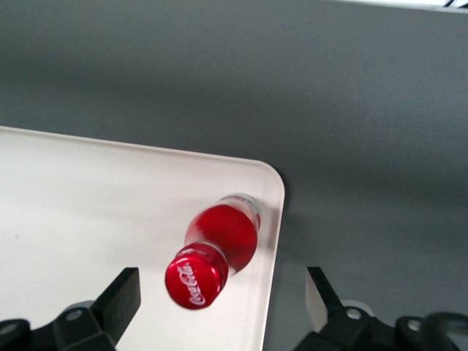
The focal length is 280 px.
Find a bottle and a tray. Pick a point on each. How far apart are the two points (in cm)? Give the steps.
Bottle: pixel (220, 259), depth ~ 15.5 cm
Tray: pixel (91, 208), depth ~ 32.7 cm
Gap across the image ~ 16.1 cm
Depth gap = 32.7 - 15.5 = 17.2 cm
Total distance = sqrt(gap across the image**2 + depth gap**2) = sqrt(16.1**2 + 17.2**2) = 23.6 cm
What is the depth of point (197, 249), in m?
0.152
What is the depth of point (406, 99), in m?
0.300
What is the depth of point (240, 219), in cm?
20.4
